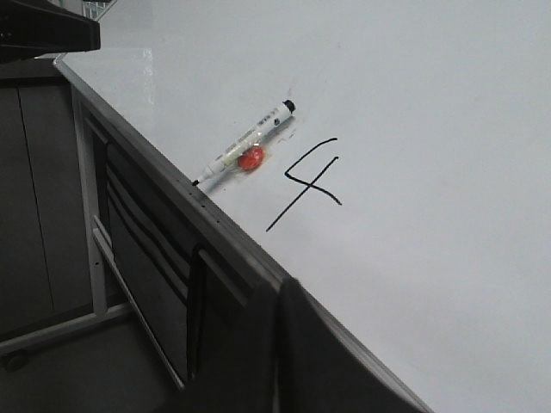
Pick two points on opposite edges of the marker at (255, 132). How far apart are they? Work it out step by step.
Real size ≈ 13.0 cm
Edges: (192, 184), (293, 103)
Size in the image = √((293 - 192)² + (184 - 103)²) = 129 px
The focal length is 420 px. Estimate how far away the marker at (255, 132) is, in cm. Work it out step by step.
Distance from the camera = focal length · real size / size in the image = 420 · 13.0 / 129 = 42.3 cm
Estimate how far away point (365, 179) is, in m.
0.353
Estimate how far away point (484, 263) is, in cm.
27.4
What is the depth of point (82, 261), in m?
1.200
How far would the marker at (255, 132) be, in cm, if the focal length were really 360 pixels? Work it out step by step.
Distance from the camera = focal length · real size / size in the image = 360 · 13.0 / 129 = 36.3 cm
